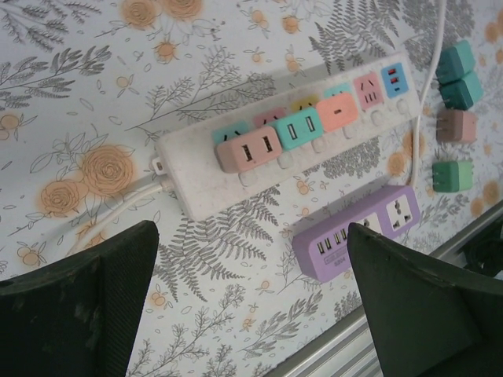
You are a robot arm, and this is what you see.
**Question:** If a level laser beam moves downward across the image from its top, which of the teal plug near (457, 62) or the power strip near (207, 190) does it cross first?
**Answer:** The teal plug.

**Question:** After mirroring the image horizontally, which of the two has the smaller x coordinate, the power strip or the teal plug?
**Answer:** The teal plug.

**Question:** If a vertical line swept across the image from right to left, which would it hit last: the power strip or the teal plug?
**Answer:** The power strip.

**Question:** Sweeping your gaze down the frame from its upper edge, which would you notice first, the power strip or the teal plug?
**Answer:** The teal plug.

